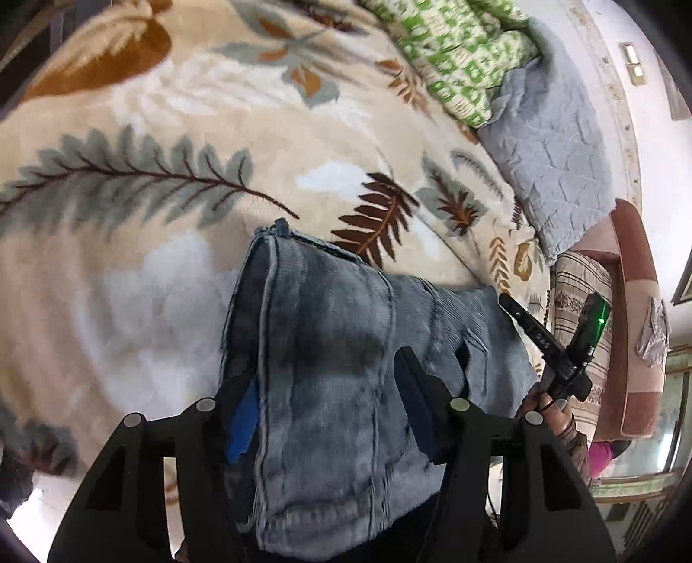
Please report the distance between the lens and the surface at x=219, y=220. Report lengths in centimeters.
~13.6 cm

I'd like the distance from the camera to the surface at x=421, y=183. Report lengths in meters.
~0.265 m

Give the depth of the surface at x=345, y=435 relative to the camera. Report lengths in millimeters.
~115 mm

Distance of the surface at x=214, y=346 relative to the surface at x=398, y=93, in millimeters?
~348 mm

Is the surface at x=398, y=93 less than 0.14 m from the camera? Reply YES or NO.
NO

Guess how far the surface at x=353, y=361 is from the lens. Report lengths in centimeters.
~12.0 cm

